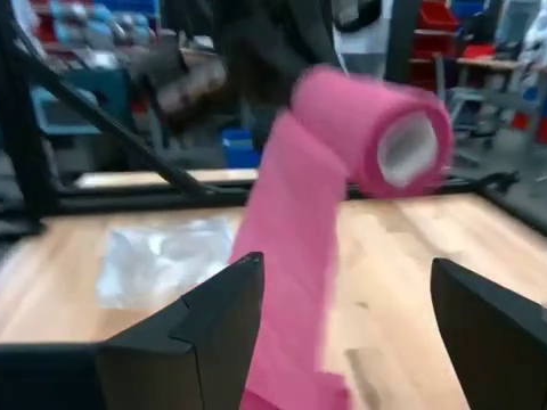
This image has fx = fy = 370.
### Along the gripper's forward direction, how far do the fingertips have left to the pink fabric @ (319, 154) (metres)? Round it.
0.06

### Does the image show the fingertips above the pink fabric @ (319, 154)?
no

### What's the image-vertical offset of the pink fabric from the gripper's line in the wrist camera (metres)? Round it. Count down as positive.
-0.02

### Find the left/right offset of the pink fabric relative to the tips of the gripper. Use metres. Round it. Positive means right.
-0.01

